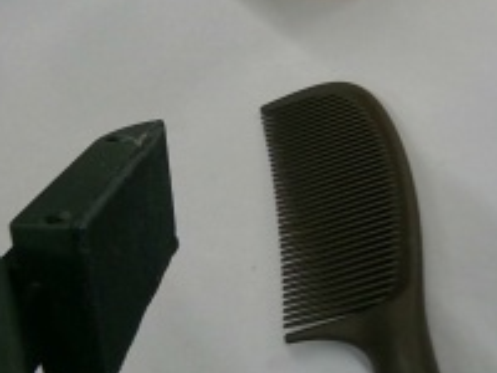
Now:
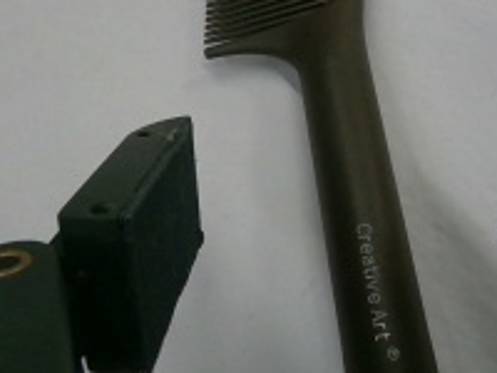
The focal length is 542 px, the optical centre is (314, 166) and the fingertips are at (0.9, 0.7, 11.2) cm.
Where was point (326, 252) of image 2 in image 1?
out of view
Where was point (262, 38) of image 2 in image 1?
[334, 328]
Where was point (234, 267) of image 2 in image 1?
out of view
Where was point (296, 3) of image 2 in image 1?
[362, 299]
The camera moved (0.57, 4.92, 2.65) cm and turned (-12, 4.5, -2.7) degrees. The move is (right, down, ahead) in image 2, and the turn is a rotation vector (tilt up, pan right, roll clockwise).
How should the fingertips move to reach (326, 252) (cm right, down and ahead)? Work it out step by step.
Same point in image 1: out of view, so can't triangulate
Estimated depth ≈ 12.2 cm
Right of the camera = (x - centre x) * depth / focal length = (326 - 314) * 12.2 / 542 = 0.3 cm
Down from the camera = (y - centre y) * depth / focal length = (252 - 166) * 12.2 / 542 = 1.9 cm
Offset = (right, down, depth) - fingertips = (0.3, 1.9, 12.2) - (0.9, 0.7, 11.2) = (-0.6, 1.2, 1.0) cm
Between the fingers? maybe
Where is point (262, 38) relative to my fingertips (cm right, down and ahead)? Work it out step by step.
Same point in image 1: (334, 328)
Lens distortion: small
Corrected for the turn = (334, 328) rotated by (12, -4.5, 2.7) degrees = (287, 210)
Parallax in y = 210 - 38 = 172 px
Pixels from centre = 210 - 166 = 44 px
Depth = (focal length * move down - pixels from centre * move ahead) / parallax = (542 * 4.92 - 44 * 2.65) / 172 = (2666.64 - 116.6) / 172 = 2550.04 / 172 = 14.8 cm
Right of the camera = (x - centre x) * depth / focal length = (262 - 314) * 14.8 / 542 = -1.4 cm
Down from the camera = (y - centre y) * depth / focal length = (38 - 166) * 14.8 / 542 = -3.5 cm
Offset = (right, down, depth) - fingertips = (-1.4, -3.5, 14.8) - (0.9, 0.7, 11.2) = (-2.3, -4.2, 3.6) cm
Between the fingers? no
